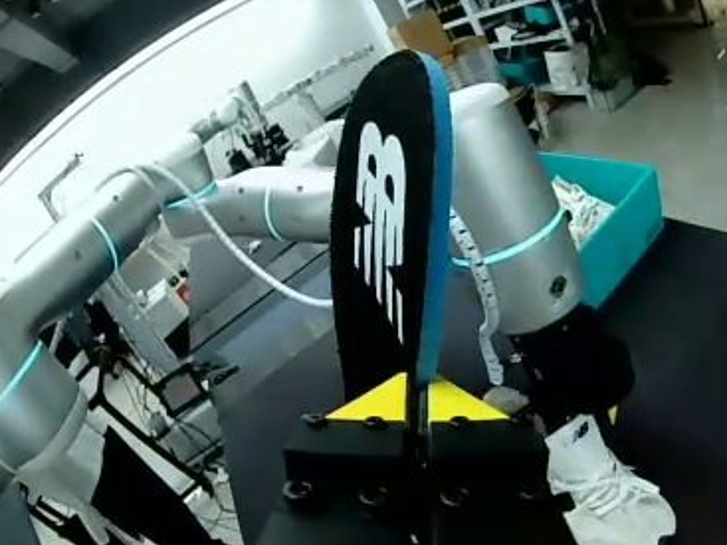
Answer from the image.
[request] Would you say the shoe at x=611, y=498 sits under 200 mm away from the camera? Answer in JSON.
[reply] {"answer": false}
[request] Is distance camera to pixel x=456, y=12 smaller than 1900 mm? Answer in JSON.
[reply] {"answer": false}
[request] How far is pixel x=456, y=12 located from the shoe at x=611, y=498, in millimetres? A rough figure will do. Answer in JSON.
[reply] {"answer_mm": 4726}
[request] What's the range from the camera to pixel x=597, y=298, in millimetres? A rough figure will do. Answer in JSON.
[reply] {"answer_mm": 600}
[request] camera to pixel x=543, y=199 distance pls
Measure in millimetres. A rough figure will do. Answer in JSON.
[reply] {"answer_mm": 278}
[request] Which is more close to camera, pixel x=226, y=54 or pixel x=464, y=254? Answer in JSON.
[reply] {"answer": "pixel x=464, y=254"}
